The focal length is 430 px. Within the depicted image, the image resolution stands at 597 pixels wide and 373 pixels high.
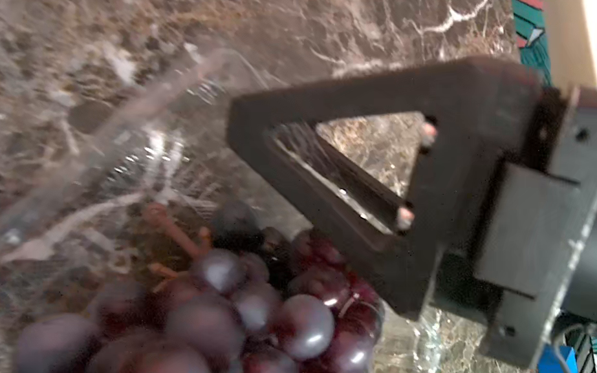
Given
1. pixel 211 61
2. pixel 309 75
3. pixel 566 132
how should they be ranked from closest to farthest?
1. pixel 566 132
2. pixel 211 61
3. pixel 309 75

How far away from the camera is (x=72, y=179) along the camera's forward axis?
17.3 centimetres

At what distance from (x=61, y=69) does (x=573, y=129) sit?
167 millimetres

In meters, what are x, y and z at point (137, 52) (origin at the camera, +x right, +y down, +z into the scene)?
(-0.060, -0.048, 0.193)

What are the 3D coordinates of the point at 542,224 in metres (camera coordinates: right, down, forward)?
(0.056, 0.008, 0.090)

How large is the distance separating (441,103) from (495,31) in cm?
35.4

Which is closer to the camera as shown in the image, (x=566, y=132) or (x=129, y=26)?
(x=566, y=132)

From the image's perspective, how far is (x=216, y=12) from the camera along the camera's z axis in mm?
216

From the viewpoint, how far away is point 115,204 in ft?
0.59

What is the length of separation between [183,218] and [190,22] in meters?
0.08

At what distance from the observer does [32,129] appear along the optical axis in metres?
0.17

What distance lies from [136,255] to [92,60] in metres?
0.07

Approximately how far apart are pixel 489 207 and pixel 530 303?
0.02 meters

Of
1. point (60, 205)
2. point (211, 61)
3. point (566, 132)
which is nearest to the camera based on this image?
point (566, 132)

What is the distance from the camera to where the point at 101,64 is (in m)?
0.18

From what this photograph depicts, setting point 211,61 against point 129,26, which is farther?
point 211,61

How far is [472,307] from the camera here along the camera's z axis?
11.1cm

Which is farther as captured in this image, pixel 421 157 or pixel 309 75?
pixel 309 75

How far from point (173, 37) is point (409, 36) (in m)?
0.17

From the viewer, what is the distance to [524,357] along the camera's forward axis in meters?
0.10

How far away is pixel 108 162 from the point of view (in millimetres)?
181

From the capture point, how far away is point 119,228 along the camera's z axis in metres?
0.18

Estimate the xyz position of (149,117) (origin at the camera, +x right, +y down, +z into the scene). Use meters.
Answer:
(-0.056, -0.024, 0.192)
